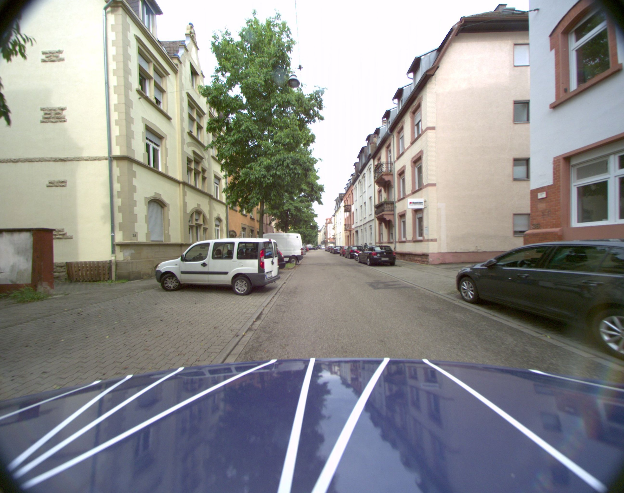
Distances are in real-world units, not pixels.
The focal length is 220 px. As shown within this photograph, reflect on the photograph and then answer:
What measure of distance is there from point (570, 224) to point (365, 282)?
619 cm

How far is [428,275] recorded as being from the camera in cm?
1038

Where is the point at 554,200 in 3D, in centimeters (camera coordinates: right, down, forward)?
(690, -138, 626)

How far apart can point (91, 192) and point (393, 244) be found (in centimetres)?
1929

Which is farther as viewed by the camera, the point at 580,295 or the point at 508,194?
the point at 508,194

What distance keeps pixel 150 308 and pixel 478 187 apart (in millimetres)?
16839

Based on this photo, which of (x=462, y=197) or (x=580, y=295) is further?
(x=462, y=197)

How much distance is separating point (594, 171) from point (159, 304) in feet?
39.8

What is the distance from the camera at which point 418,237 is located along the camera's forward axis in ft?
49.6

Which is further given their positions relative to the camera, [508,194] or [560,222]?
[508,194]

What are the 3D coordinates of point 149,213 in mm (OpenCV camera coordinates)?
(-8149, -1741, 10887)

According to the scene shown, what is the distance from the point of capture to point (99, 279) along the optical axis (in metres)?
9.10

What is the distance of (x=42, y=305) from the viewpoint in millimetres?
6046

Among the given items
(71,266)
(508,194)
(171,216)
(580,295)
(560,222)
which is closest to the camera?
(580,295)

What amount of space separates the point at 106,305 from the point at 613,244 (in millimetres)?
12840

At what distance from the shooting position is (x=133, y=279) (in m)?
9.54

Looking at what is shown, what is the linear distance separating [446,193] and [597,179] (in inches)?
306

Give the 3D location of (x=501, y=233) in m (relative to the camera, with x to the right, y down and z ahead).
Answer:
(11.32, -0.92, 13.19)

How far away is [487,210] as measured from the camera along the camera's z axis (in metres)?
13.1

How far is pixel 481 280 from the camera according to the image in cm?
469

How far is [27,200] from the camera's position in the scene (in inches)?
367

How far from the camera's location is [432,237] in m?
13.2

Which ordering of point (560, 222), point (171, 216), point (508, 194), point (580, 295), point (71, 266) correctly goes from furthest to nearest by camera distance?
1. point (508, 194)
2. point (171, 216)
3. point (71, 266)
4. point (560, 222)
5. point (580, 295)
